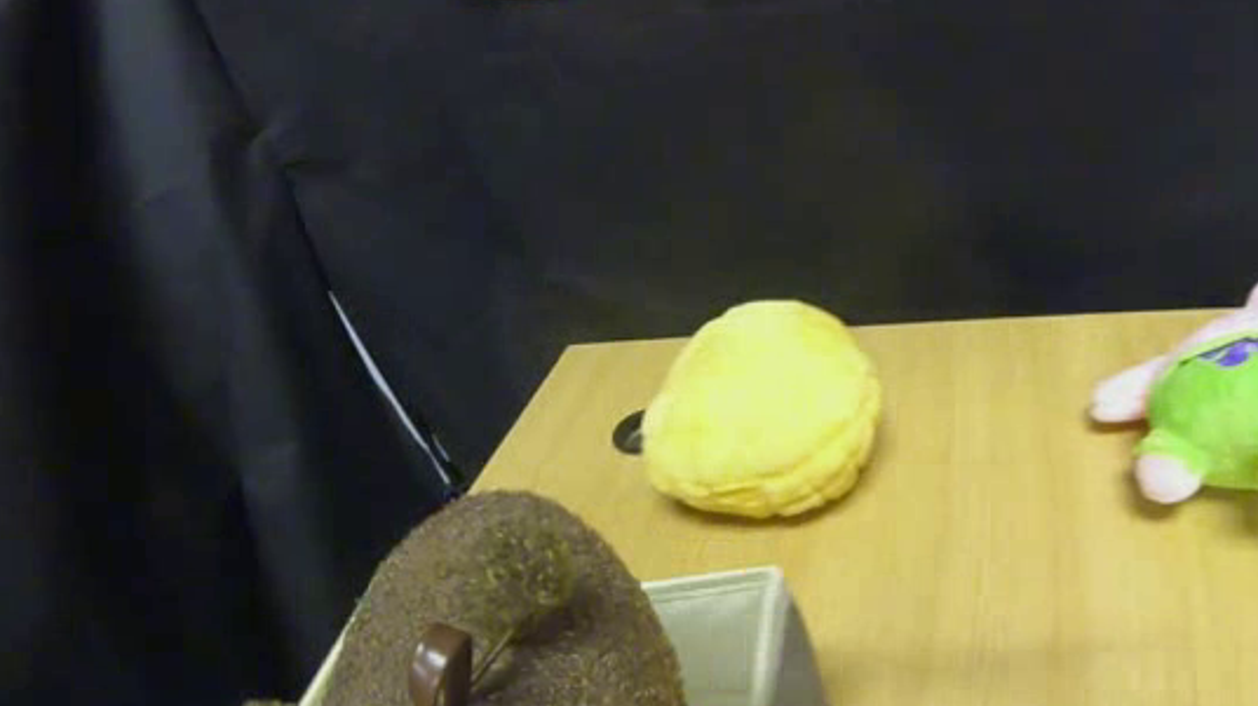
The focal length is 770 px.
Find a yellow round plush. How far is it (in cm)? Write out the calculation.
Position in the image: (763, 413)
Opposite edges: (673, 366), (864, 462)
Size in the image = √((864 - 673)² + (462 - 366)²) = 214 px
Actual size ≈ 13.8 cm
Depth = focal length × actual size / size in the image = 770 × 13.8 / 214 = 49.7 cm
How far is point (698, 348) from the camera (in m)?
0.506
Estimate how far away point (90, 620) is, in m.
0.608
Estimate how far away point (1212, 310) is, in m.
0.529
